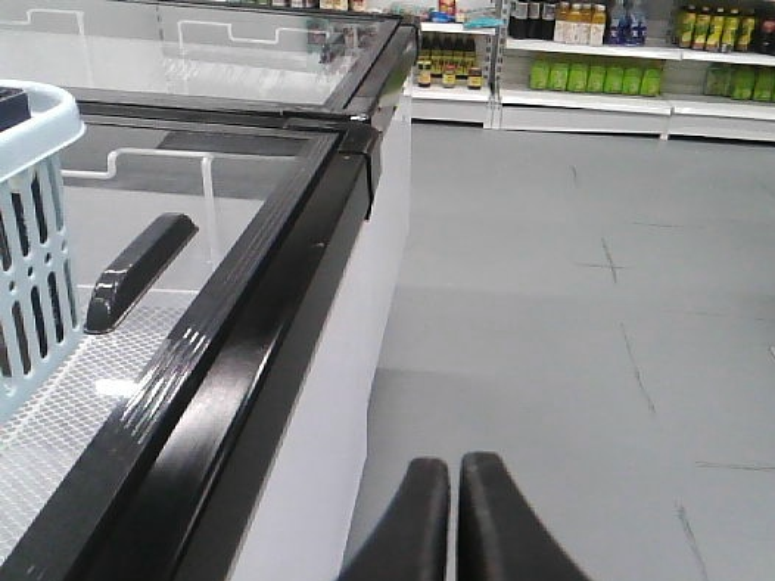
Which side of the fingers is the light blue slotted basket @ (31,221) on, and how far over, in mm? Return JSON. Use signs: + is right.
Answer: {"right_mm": -222}
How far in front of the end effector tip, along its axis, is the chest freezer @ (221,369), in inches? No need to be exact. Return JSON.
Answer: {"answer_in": 12}
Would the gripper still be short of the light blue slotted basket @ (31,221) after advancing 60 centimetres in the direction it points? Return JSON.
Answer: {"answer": false}
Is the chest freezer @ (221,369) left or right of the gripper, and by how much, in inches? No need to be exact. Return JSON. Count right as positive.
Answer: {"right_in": -5}
